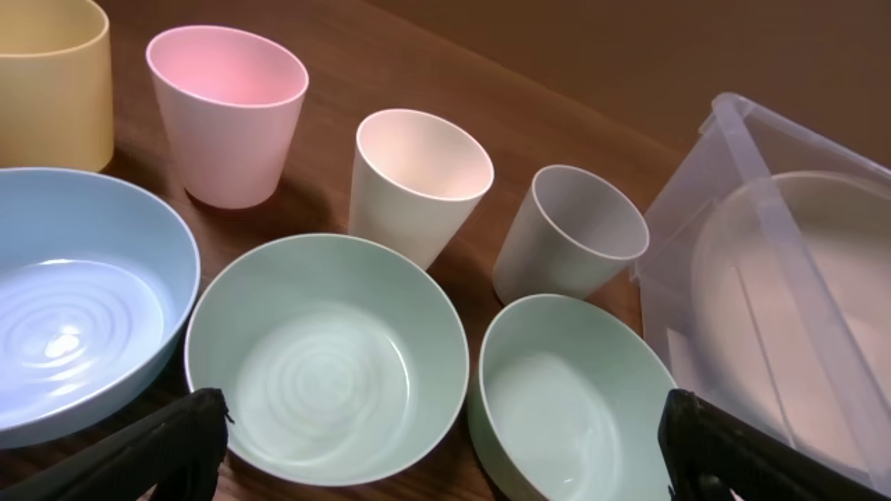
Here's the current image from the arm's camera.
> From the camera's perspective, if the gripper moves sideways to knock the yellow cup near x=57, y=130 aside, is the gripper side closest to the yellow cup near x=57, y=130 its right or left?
left
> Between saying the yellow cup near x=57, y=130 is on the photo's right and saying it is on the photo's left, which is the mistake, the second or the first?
the first
